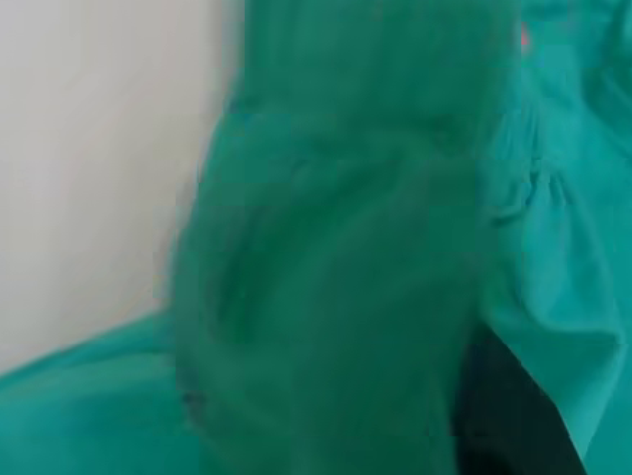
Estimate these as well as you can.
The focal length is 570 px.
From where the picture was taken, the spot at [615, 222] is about 18.6 centimetres away.
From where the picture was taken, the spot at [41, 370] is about 20.0 centimetres away.
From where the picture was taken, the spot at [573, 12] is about 21.2 centimetres away.
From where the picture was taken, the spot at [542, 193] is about 18.0 centimetres away.
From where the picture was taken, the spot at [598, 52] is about 21.0 centimetres away.
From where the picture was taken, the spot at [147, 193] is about 22.5 centimetres away.
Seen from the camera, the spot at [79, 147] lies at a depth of 23.6 centimetres.
